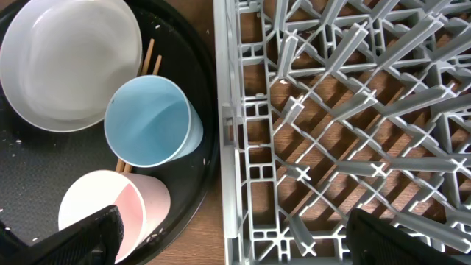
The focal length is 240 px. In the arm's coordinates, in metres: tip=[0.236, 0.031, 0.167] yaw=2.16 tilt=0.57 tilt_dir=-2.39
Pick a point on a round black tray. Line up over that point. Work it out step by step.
Round black tray: pixel (45, 162)
Spot straight below the gripper: (249, 184)
Offset right in the image ≈ -0.259 m
Offset up in the image ≈ 0.021 m
Image right, in the arm's axes = (cos(yaw), sin(yaw)) = (cos(2.16), sin(2.16)) = (-0.556, 0.831)
Image up, in the arm's axes = (-sin(yaw), cos(yaw)) = (-0.831, -0.556)
Move = offset right × image right + offset up × image up = -0.259 × (-0.556, 0.831) + 0.021 × (-0.831, -0.556) = (0.127, -0.227) m
Target = tip + move = (0.236, 0.031) + (0.127, -0.227) = (0.363, -0.196) m
Distance to move = √(0.127² + (-0.227)²) = 0.260 m
Lined up to begin with (within 0.02 m)? 0.260 ≥ 0.02, so no
